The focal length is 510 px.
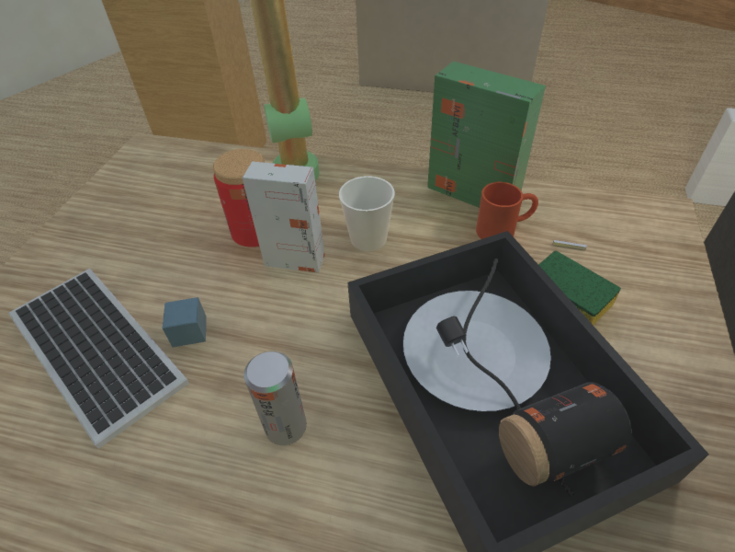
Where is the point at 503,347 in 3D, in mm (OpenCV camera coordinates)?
(189, 99, 717)

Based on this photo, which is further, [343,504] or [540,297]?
[540,297]

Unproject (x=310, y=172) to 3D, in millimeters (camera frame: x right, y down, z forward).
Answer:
(-79, -145, 724)

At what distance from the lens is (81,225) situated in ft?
3.07

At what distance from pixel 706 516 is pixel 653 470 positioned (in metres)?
0.11

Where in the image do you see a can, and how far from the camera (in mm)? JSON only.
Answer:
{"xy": [276, 396], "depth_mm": 550}

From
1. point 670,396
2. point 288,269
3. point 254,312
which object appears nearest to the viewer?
point 670,396

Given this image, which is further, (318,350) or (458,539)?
(318,350)

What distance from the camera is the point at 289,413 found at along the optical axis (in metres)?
0.59

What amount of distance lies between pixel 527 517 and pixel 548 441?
10.6cm

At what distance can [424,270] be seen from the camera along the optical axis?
29.48 inches

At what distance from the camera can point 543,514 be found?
56.9cm

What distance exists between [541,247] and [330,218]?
0.37 meters

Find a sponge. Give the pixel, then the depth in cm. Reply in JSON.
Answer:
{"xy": [581, 285], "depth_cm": 74.9}

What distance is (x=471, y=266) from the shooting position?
78.6 centimetres

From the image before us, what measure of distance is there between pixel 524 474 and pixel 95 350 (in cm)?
58.8

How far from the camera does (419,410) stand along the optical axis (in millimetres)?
581

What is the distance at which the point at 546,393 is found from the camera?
0.67 m

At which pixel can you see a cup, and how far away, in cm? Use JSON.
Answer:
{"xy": [367, 222], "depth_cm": 80.6}

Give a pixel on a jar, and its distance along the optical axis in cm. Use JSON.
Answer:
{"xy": [564, 433], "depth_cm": 53.2}

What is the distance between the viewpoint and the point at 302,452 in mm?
631
